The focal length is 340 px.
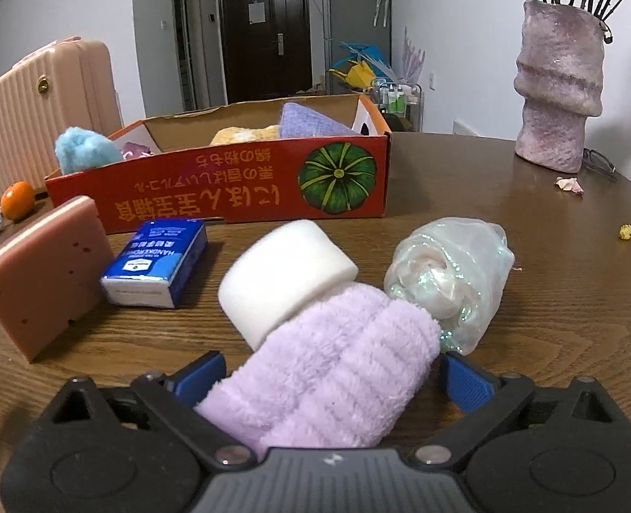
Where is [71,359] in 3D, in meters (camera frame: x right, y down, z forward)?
(-0.153, 0.061, 0.165)

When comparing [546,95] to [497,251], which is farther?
[546,95]

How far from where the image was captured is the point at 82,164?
0.240 meters

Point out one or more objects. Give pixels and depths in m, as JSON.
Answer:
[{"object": "blue tissue pack", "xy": [160, 262], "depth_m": 0.195}, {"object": "pink layered sponge", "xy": [43, 274], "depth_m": 0.163}, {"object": "lilac fluffy cloth", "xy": [334, 365], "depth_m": 0.106}, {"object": "white foam block", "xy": [284, 274], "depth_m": 0.131}]

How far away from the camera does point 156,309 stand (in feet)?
0.652

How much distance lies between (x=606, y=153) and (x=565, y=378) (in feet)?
1.908

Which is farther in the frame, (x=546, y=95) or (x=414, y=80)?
(x=414, y=80)

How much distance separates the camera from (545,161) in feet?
1.245

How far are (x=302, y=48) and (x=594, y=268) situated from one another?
465.7cm

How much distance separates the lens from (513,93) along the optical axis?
0.802 m

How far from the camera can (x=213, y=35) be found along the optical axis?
3.577 m

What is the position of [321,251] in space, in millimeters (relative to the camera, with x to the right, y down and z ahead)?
(2, -2, 134)

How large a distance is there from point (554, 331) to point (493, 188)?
8.12 inches

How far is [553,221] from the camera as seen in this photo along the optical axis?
0.263 metres

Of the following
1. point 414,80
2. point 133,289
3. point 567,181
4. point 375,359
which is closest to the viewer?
point 375,359

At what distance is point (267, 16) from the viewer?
11.956ft

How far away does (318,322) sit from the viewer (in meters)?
0.118

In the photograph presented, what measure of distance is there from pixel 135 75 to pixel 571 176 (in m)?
2.824
